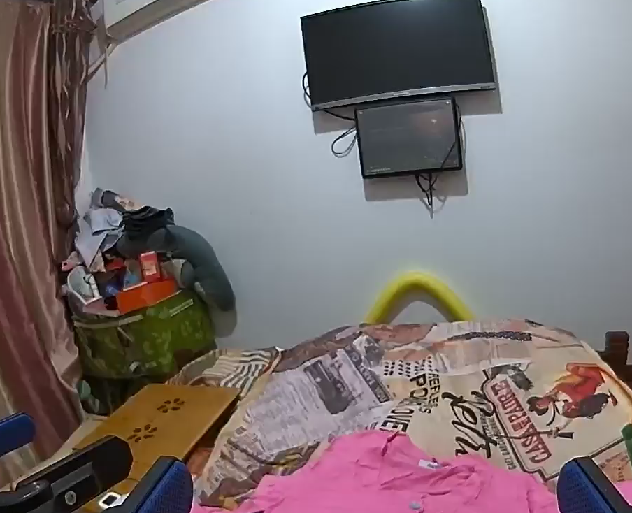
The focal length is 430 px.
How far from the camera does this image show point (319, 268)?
1.91m

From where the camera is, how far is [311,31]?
5.429ft

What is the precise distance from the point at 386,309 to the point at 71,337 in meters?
1.52

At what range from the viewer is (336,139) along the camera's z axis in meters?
1.79

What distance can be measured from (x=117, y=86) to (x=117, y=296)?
1.20 meters

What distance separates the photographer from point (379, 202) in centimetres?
177.9

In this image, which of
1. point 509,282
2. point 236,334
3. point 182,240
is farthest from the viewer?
point 236,334

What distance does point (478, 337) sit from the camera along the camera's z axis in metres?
0.93

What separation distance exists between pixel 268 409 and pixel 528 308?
125.9 cm

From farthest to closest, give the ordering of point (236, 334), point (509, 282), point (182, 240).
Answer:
1. point (236, 334)
2. point (182, 240)
3. point (509, 282)

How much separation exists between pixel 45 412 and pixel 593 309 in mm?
2420

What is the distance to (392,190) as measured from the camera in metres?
1.75

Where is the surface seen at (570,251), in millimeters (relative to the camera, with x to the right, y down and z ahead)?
(1026, -60, 1553)

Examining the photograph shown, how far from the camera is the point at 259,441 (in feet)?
2.62

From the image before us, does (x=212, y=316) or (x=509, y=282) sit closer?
(x=509, y=282)

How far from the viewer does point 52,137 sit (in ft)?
6.31

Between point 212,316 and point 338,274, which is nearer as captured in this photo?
point 338,274

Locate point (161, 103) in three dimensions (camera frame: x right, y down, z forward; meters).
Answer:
(-0.791, -0.804, 2.017)

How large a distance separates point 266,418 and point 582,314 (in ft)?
4.71

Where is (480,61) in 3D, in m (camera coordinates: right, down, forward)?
(0.596, -0.788, 1.474)

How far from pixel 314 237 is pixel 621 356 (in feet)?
4.29

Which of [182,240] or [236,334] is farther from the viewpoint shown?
[236,334]

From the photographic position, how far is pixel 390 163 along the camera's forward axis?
1659 millimetres
